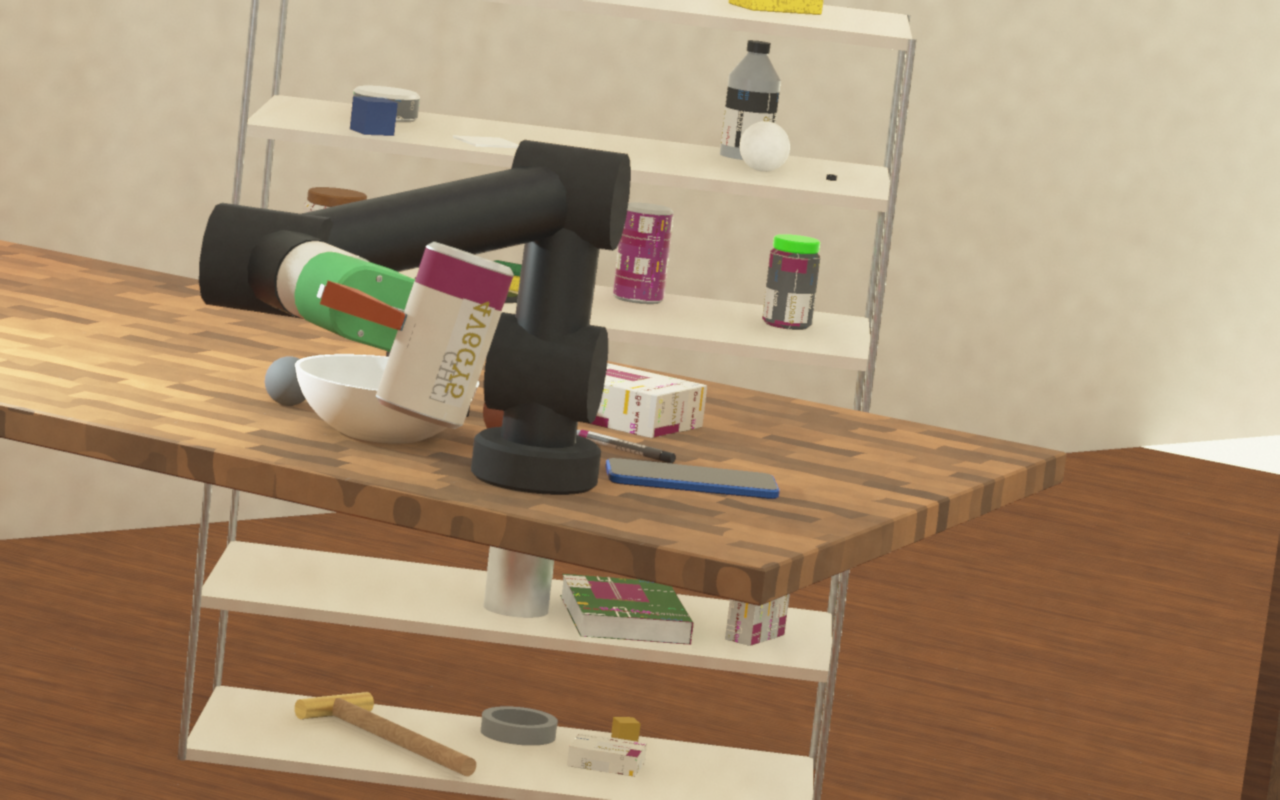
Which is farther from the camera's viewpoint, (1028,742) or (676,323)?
(1028,742)

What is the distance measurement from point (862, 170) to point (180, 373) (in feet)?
5.97

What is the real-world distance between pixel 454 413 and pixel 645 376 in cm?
77.9

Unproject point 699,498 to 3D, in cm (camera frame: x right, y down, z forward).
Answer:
(4.9, 8.1, 348.9)

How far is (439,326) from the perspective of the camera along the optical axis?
9.870ft

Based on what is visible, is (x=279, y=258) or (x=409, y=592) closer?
(x=279, y=258)

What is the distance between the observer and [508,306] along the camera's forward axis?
5288 mm

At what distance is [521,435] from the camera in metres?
3.45

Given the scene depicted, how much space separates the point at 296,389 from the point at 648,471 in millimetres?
333

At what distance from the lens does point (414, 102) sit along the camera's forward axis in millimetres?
5369

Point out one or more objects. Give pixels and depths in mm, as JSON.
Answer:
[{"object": "ball", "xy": [284, 382], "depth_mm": 3648}, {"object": "can", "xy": [444, 336], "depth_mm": 3008}]

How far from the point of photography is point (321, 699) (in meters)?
5.54

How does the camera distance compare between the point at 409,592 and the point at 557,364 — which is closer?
the point at 557,364

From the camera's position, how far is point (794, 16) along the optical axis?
5246mm

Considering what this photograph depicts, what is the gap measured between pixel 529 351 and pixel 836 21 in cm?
189.7

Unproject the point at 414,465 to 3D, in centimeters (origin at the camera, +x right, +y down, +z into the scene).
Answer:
(-18.6, 5.4, 348.8)

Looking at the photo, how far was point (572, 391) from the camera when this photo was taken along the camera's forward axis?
134.80 inches

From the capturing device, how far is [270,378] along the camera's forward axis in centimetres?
365.4
